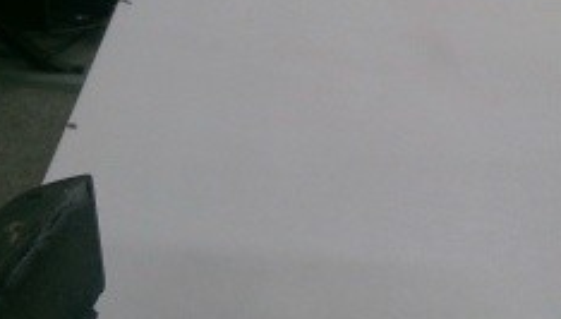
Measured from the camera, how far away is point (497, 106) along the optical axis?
1.006ft

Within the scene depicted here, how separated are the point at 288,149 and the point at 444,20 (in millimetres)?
209

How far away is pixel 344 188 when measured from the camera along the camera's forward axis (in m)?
0.231

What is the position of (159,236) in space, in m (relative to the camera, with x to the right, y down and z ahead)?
(-0.045, 0.029, 0.194)

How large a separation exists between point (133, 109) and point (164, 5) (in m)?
0.111

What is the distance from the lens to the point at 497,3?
0.430 meters

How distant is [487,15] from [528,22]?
0.034 m

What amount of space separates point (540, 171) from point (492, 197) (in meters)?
0.043

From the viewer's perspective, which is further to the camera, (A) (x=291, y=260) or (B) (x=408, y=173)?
(B) (x=408, y=173)

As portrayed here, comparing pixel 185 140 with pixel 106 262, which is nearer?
pixel 106 262

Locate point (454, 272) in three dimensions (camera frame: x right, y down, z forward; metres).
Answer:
(0.069, 0.045, 0.204)

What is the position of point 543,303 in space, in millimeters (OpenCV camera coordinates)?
(103, 56, 200)

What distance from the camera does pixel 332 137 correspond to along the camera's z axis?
25.8 centimetres

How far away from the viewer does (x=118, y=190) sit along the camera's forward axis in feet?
0.684

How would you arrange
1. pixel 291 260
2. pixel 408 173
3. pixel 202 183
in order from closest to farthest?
pixel 291 260
pixel 202 183
pixel 408 173

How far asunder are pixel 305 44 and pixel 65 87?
123.3cm

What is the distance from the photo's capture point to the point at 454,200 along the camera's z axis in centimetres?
23.7

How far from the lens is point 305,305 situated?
0.181 m

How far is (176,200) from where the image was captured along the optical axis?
210mm

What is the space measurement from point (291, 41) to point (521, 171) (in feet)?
0.501

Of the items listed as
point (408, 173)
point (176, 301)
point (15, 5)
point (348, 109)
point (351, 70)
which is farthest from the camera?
point (15, 5)

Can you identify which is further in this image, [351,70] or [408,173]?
[351,70]

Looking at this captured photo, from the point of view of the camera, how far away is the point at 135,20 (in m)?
0.314
